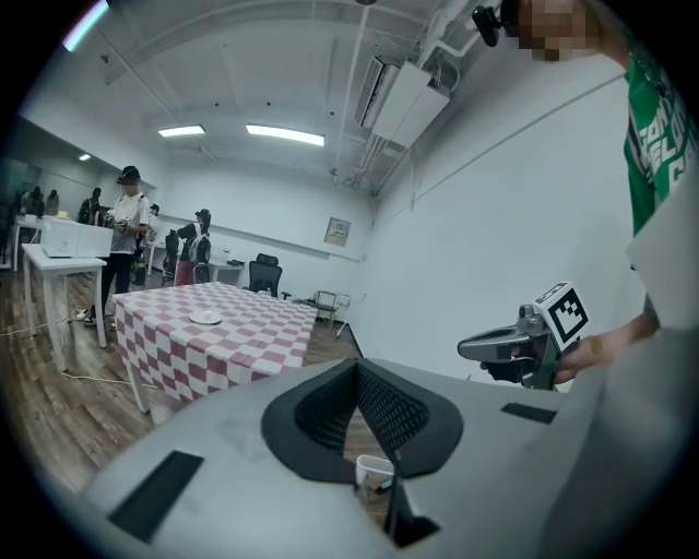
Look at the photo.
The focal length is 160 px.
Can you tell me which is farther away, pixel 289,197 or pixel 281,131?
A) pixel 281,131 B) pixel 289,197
B) pixel 289,197
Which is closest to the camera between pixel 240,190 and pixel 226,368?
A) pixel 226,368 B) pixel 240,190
A) pixel 226,368
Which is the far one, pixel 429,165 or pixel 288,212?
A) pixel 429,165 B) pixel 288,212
B) pixel 288,212
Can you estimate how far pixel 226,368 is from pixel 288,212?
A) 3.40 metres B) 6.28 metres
A) 3.40 metres
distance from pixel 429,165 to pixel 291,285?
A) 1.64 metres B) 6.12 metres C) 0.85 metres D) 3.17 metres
D) 3.17 metres
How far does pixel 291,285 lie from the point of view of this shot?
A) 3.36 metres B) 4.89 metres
A) 3.36 metres
